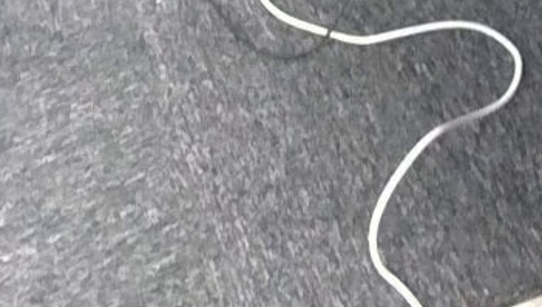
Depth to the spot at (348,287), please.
It's about 63.1 centimeters away.
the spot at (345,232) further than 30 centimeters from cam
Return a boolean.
true
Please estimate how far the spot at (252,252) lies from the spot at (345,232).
I'd say 9.4 centimeters.
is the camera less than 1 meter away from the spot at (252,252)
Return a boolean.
true
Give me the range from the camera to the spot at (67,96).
It's about 78.1 centimeters away.
